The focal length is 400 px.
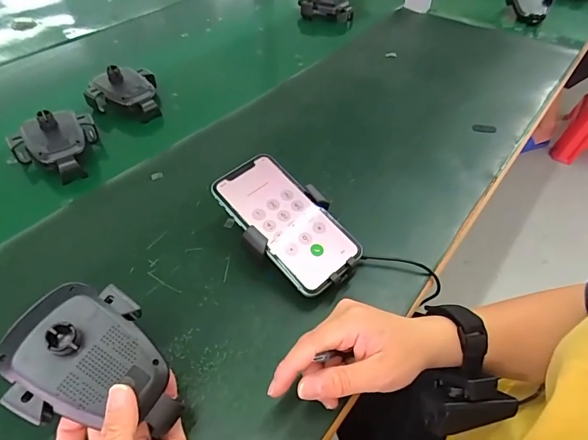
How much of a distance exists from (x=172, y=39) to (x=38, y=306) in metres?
0.637

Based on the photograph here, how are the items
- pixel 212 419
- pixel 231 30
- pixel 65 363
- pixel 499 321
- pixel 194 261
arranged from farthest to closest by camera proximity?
pixel 231 30 → pixel 194 261 → pixel 499 321 → pixel 212 419 → pixel 65 363

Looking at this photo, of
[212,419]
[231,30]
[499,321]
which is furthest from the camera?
[231,30]

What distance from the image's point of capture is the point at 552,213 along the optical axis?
135.1cm

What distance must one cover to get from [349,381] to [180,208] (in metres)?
0.263

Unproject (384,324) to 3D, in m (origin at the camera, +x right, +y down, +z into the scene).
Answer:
(0.065, 0.075, 0.284)

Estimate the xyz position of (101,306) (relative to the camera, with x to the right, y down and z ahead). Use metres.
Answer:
(-0.132, 0.060, 0.272)

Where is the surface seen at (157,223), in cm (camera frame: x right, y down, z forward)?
(-14.3, 0.4, 41.4)

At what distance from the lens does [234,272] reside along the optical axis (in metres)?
0.385

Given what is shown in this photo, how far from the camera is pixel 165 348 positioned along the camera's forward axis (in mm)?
331

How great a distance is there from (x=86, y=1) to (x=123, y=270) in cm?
70.7

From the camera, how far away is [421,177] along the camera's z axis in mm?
479

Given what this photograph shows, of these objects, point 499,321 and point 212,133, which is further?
point 212,133

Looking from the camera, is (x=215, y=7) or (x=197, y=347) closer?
(x=197, y=347)

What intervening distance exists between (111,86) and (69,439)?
455mm

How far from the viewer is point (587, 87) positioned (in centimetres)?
152.7

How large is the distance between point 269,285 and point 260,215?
0.067 metres

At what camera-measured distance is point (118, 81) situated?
55.3 cm

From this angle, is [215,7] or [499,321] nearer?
[499,321]

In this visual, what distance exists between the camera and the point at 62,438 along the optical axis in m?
0.253

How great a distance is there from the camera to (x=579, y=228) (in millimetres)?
1342

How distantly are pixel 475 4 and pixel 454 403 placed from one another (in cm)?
84.2

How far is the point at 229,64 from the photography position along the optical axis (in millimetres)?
832
